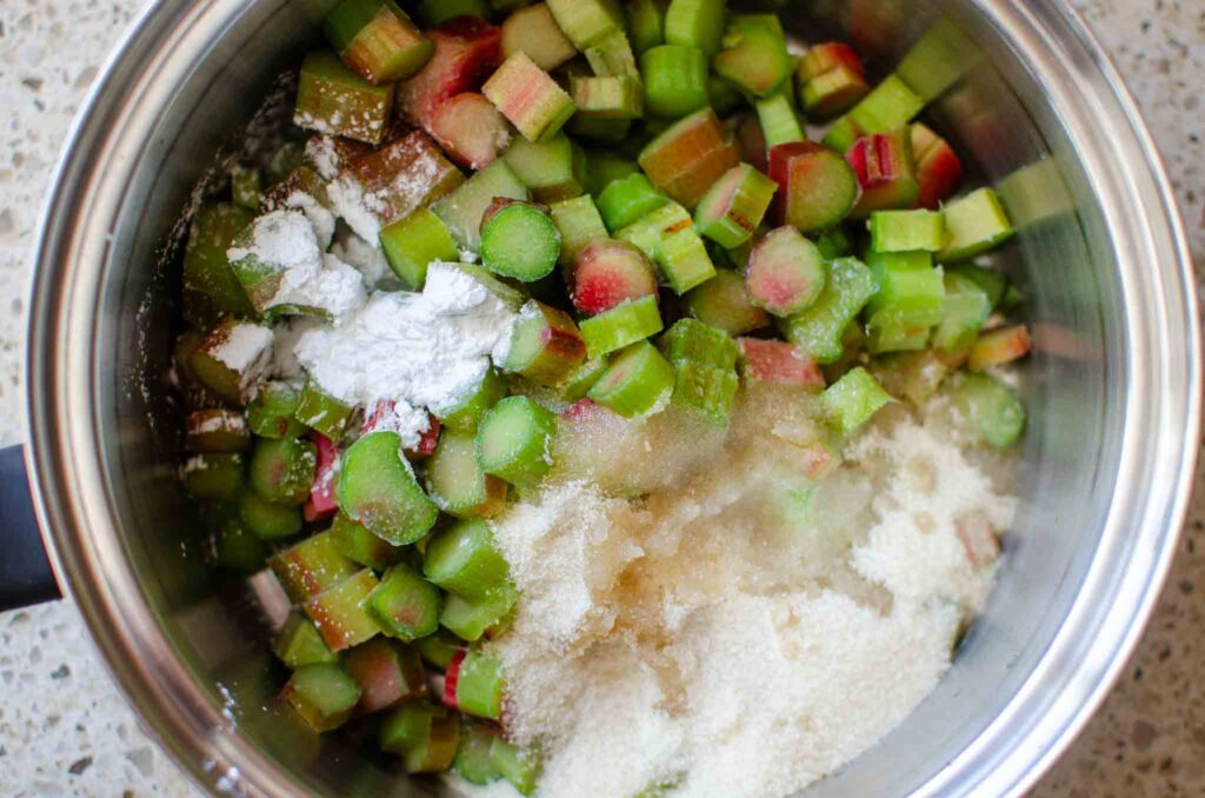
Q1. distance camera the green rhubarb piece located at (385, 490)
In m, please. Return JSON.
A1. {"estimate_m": 0.304}

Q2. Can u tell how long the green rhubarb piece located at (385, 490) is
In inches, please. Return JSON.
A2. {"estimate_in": 0.9}

